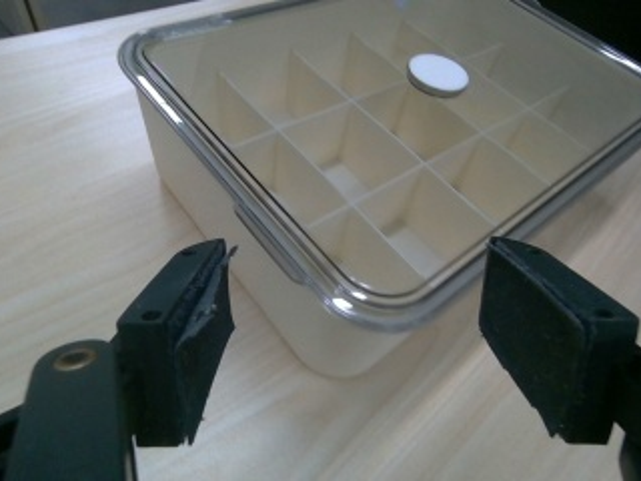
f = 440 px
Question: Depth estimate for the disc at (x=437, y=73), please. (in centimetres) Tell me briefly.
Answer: From where the picture was taken, the disc at (x=437, y=73) is about 24.8 centimetres away.

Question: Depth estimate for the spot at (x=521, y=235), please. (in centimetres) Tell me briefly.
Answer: From where the picture was taken, the spot at (x=521, y=235) is about 18.3 centimetres away.

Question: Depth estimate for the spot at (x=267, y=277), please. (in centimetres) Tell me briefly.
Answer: From where the picture was taken, the spot at (x=267, y=277) is about 19.7 centimetres away.

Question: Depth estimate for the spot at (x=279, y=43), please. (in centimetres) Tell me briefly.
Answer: From where the picture was taken, the spot at (x=279, y=43) is about 28.4 centimetres away.

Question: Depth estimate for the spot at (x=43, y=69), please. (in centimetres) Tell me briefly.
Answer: From where the picture was taken, the spot at (x=43, y=69) is about 31.2 centimetres away.

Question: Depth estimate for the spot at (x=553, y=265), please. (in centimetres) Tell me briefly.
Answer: From where the picture was taken, the spot at (x=553, y=265) is about 8.6 centimetres away.

